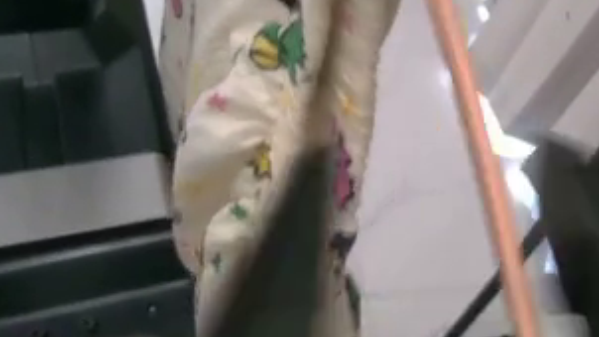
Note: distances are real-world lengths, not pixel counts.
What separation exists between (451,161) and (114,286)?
1257 mm

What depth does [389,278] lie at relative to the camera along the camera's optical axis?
52.65 inches

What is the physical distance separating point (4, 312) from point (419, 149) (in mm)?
1273

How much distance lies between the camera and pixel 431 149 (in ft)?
5.13

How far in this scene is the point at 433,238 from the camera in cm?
140.8

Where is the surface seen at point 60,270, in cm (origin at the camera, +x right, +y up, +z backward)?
(-13.3, -5.8, -38.5)

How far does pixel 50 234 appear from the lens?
1.263 ft

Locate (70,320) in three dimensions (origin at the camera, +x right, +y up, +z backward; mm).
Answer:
(-126, -85, -380)

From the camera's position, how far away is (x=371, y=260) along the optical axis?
1.36m

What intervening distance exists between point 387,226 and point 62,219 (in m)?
1.08

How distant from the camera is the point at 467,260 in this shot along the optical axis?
138.4 cm

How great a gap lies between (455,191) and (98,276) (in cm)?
120.8

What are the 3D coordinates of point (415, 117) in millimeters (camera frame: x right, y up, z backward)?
(303, 129, -1620)

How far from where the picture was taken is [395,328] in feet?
4.17

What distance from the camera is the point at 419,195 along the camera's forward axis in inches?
58.15

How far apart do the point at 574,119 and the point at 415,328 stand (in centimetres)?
60.2

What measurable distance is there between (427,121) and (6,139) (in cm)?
130.6

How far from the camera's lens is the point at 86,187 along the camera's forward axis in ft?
1.33
